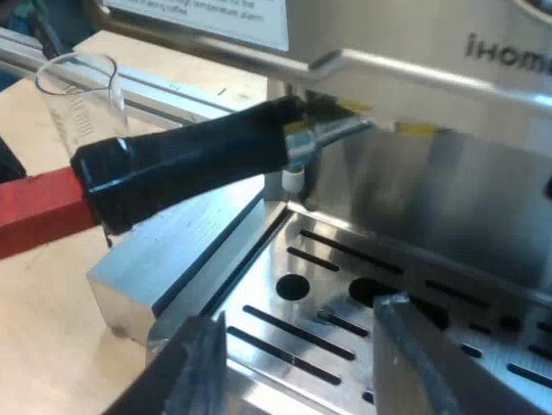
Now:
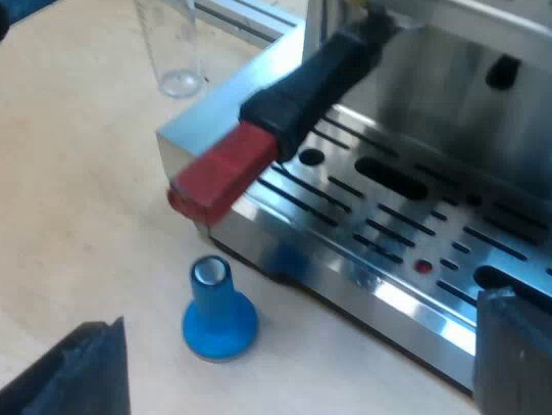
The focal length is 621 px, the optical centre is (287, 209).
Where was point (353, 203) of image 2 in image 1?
[358, 349]
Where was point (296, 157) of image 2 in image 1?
[274, 290]
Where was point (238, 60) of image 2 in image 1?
hidden
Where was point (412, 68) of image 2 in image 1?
[410, 167]
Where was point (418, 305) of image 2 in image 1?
out of view
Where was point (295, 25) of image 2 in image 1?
hidden
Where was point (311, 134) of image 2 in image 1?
[289, 255]
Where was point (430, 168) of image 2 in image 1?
[445, 286]
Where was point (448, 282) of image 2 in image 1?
out of view
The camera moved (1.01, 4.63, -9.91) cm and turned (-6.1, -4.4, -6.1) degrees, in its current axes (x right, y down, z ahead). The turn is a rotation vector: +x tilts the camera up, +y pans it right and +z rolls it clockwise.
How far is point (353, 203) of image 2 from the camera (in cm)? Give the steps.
In image 1: (358, 349)
Lens distortion: small
Corrected for the turn = (358, 349) rotated by (6.1, 4.4, 6.1) degrees = (393, 291)
Shift in y = 291 - 203 = 88 px
Pixels from centre = 291 - 209 = 82 px
Depth = (focal length · move down - pixels from centre · move ahead) / shift = (621 · 4.63 - 82 · (-9.91)) / 88 = (2875.23 - (-812.62)) / 88 = 3687.85 / 88 = 41.9 cm
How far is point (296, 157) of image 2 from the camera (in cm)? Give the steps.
In image 1: (274, 290)
Lens distortion: small
Corrected for the turn = (274, 290) rotated by (6.1, 4.4, 6.1) degrees = (317, 224)
Shift in y = 224 - 157 = 67 px
Pixels from centre = 224 - 209 = 15 px
Depth = (focal length · move down - pixels from centre · move ahead) / shift = (621 · 4.63 - 15 · (-9.91)) / 67 = (2875.23 - (-148.65)) / 67 = 3023.88 / 67 = 45.1 cm
